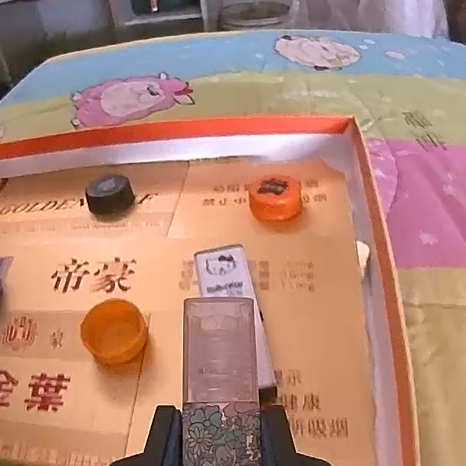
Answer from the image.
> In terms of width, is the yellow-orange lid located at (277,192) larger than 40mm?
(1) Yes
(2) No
(2)
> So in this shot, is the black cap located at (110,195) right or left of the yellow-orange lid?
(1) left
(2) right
(1)
